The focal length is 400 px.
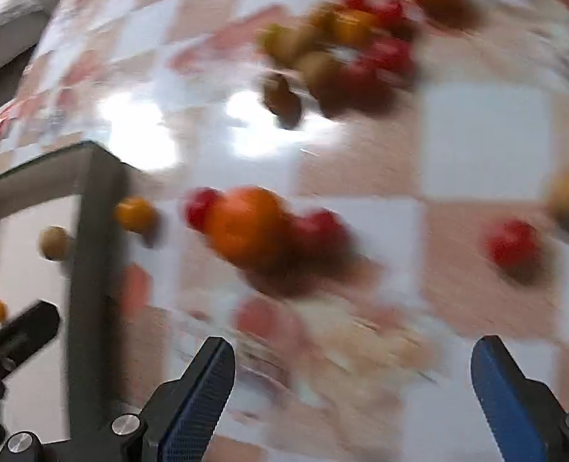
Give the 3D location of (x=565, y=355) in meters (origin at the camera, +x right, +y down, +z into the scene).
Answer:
(0.117, 0.054, 0.133)

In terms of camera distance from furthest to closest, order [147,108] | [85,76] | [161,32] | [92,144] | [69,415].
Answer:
[85,76] > [161,32] > [147,108] > [92,144] > [69,415]

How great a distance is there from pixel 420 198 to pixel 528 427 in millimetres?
125

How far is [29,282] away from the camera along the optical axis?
10.89 inches

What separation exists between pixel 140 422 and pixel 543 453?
0.278ft

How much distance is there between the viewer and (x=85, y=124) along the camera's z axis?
0.972 ft

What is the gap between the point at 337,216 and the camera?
17.8cm

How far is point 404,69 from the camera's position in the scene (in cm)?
19.3

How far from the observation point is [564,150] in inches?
6.00

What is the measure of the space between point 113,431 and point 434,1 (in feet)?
0.761

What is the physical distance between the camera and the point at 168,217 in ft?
0.763

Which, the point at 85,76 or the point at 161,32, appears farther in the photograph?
the point at 85,76

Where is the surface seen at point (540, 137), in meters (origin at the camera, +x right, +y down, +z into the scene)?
(0.120, -0.046, 0.159)

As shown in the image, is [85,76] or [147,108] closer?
[147,108]

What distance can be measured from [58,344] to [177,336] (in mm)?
112

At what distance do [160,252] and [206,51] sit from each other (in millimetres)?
141

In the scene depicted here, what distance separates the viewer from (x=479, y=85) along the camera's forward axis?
17.7 cm

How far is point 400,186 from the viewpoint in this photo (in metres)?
0.181

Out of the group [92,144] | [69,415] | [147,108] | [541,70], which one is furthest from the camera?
[147,108]

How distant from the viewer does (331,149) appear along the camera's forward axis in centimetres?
20.0

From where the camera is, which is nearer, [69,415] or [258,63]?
[69,415]

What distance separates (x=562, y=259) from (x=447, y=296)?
5.6cm

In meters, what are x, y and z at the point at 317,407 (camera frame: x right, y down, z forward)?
(0.013, 0.081, 0.172)
